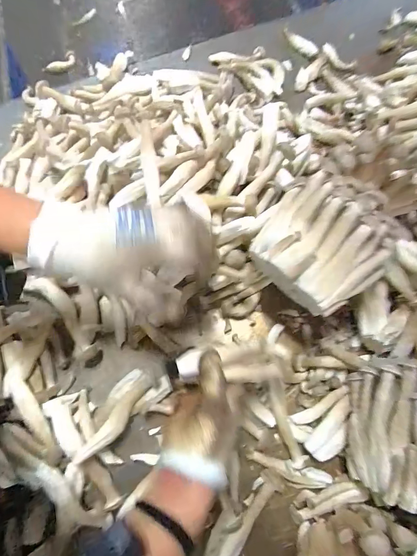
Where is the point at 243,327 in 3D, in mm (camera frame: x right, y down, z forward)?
(47, 68, 448)

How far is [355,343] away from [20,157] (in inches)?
21.41

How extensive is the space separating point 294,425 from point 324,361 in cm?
8.7

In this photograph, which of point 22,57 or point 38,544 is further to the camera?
point 22,57

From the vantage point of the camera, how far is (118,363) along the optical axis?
0.437 metres

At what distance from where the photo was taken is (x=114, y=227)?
27.8 cm

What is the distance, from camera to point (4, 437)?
0.392m

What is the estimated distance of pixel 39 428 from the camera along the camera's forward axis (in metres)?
0.378

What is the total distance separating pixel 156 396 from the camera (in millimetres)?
407

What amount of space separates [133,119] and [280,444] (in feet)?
1.560

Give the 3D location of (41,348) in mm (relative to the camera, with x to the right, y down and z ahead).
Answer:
(-222, 94, 433)

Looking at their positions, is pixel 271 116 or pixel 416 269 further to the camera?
pixel 271 116

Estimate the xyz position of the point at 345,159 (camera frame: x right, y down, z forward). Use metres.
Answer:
(0.168, -0.145, 0.401)

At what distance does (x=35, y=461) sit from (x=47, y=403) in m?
0.066

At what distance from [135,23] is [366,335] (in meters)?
0.979

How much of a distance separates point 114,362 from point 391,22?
30.16 inches

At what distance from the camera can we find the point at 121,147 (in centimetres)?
43.3

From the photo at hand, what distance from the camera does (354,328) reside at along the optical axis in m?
0.434

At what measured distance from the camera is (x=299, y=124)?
521 millimetres

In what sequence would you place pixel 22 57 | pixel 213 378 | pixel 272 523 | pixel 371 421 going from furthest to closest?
pixel 22 57
pixel 272 523
pixel 371 421
pixel 213 378

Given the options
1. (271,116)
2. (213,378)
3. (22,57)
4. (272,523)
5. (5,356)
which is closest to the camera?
(213,378)

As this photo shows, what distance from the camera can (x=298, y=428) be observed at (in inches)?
15.65
